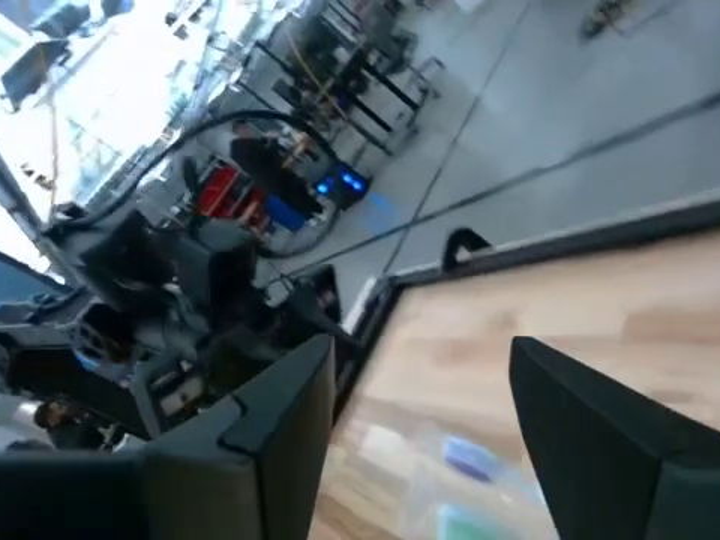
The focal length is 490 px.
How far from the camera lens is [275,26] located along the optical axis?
488.2 centimetres

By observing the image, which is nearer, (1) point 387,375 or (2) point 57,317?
(2) point 57,317

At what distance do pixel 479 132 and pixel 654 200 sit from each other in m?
2.021

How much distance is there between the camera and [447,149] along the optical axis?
3.938 meters

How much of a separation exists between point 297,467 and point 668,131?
2.300 meters

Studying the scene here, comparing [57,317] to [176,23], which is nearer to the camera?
[57,317]

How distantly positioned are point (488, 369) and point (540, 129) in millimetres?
2663

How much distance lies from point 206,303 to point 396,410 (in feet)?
1.142

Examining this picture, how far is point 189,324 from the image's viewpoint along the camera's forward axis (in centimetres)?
35.5

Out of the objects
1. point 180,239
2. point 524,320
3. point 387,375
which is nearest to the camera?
point 180,239

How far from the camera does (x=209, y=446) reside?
0.061 metres

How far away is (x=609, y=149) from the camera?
2165 mm

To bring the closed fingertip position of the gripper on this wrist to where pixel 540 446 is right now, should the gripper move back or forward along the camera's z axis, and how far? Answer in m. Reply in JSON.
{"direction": "back", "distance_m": 0.021}

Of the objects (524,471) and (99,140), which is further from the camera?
(99,140)

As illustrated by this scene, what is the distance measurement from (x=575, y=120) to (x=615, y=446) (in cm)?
285.8

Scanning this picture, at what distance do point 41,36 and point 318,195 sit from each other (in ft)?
9.404

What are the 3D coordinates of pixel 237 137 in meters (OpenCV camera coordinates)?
(-1.354, -1.474, 5.448)

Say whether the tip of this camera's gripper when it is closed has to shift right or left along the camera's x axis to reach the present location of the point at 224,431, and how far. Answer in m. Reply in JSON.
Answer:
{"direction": "left", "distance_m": 0.032}

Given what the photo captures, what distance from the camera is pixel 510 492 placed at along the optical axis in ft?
1.295

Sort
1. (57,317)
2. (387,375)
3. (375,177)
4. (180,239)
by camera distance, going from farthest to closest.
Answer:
(375,177)
(387,375)
(57,317)
(180,239)

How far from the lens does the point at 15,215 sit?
3658 mm

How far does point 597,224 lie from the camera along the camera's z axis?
48.0 cm

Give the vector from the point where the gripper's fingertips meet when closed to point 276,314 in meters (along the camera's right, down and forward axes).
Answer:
(-0.076, 0.014, 0.254)

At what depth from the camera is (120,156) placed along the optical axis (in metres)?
4.719

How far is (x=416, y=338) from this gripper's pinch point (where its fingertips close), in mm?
585

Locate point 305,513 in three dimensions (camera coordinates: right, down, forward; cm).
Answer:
(-0.9, 4.2, 8.3)

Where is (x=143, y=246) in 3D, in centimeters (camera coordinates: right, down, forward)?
(-15.5, -1.7, 35.3)
